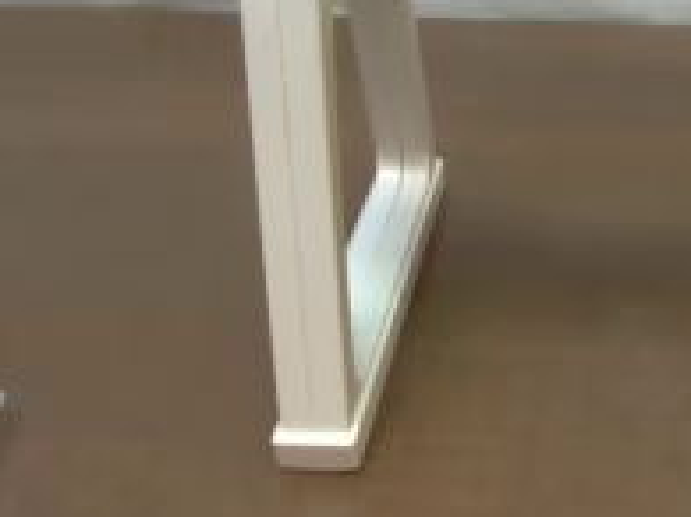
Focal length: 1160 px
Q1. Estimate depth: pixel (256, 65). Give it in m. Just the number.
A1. 0.318

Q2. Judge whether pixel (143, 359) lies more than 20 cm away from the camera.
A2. yep

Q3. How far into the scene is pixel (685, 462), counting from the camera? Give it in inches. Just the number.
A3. 13.4

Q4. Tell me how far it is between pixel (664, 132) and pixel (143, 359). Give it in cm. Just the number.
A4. 24.5

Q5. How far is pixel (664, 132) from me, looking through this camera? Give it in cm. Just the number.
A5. 50.9

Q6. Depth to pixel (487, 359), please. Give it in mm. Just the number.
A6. 394

